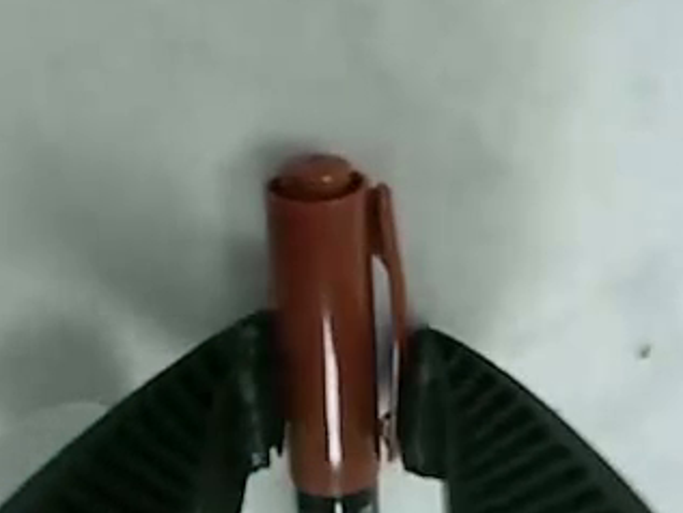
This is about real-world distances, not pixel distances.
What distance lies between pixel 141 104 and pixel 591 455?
2.57 inches

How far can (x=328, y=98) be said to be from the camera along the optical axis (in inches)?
4.59

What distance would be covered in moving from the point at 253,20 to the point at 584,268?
0.177 ft

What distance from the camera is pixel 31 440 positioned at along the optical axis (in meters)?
0.14

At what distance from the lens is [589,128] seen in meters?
0.12

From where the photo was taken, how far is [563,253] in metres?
0.13

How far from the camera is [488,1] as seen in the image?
111 millimetres

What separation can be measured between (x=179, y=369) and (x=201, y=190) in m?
0.02

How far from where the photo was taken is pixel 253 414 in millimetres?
118

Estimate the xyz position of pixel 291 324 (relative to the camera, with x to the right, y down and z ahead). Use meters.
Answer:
(-0.006, 0.008, 0.117)

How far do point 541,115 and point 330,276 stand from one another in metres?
0.03

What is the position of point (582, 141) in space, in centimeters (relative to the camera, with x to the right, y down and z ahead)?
(3.0, -1.4, 12.0)

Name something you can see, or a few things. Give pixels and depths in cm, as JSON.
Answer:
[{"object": "pen", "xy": [322, 266], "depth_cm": 11.4}]

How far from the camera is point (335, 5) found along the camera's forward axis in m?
0.11

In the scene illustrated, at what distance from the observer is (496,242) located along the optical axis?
12.7cm
